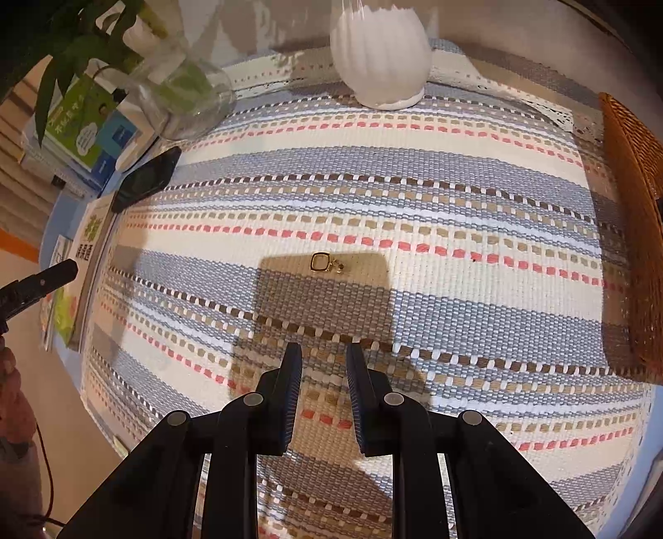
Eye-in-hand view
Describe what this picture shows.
A black two-fingered gripper reaches over a table with a striped woven cloth, where a small gold-coloured piece of jewellery with a dark centre lies, with a white vase, a glass container, a plant, some books, a dark phone-like object and a wicker basket around the edges.
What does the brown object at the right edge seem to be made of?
It seems to be made of woven wicker.
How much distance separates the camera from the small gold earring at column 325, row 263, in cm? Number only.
17.8
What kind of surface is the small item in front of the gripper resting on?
A table with a striped woven cloth
